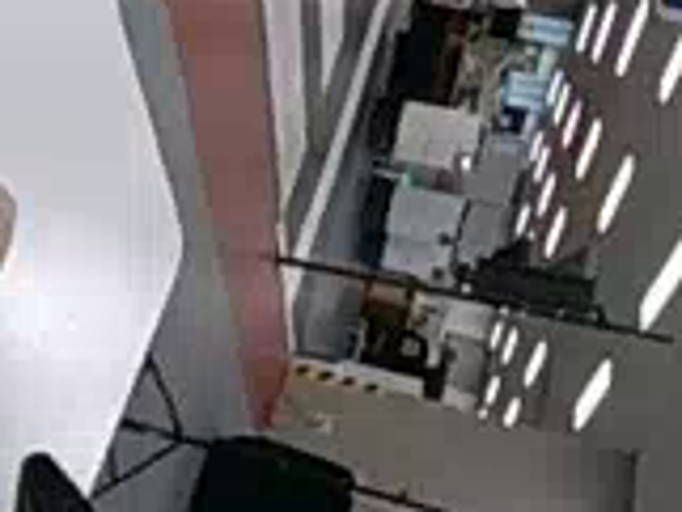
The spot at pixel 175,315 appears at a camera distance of 12.6 ft.
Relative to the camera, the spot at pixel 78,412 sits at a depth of 2.3 ft.
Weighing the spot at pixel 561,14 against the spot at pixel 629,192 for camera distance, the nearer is the spot at pixel 629,192.
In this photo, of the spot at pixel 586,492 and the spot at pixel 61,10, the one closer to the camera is the spot at pixel 61,10.
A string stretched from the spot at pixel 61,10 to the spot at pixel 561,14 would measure 35.2 ft.
